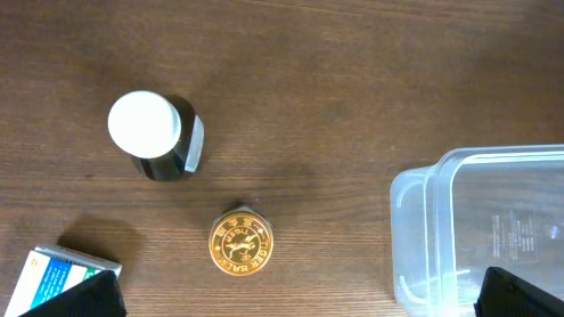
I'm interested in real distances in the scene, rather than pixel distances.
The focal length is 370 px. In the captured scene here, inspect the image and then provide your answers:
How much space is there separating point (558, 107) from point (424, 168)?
0.479ft

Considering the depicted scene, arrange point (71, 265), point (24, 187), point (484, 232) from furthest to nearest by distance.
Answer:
point (484, 232) → point (24, 187) → point (71, 265)

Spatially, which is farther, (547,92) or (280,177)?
(547,92)

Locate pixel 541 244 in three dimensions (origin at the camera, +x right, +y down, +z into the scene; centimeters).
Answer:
(22.7, 7.5, 30.7)

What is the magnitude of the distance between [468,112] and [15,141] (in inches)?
13.91

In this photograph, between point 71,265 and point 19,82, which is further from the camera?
point 19,82

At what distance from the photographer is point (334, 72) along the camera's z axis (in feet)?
0.984

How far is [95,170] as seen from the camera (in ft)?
0.903

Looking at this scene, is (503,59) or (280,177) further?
(503,59)

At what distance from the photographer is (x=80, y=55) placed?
0.920ft

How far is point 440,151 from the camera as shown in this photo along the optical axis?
304 millimetres

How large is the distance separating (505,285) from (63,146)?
286 mm

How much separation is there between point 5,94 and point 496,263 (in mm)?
403

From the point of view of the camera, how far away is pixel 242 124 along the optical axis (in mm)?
289

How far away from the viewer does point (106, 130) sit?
0.278m

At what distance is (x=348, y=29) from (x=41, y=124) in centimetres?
24.4

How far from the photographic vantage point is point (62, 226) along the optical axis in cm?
27.0

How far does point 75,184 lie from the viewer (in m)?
0.273

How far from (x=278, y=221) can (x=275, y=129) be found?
72 mm

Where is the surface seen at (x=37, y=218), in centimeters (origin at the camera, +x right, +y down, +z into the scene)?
(-17.2, 4.2, 26.9)

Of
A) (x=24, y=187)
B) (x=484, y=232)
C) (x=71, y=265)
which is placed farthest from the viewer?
(x=484, y=232)

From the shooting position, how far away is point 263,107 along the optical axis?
0.957 ft

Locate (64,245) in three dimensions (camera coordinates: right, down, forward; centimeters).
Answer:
(-15.4, 6.2, 26.9)
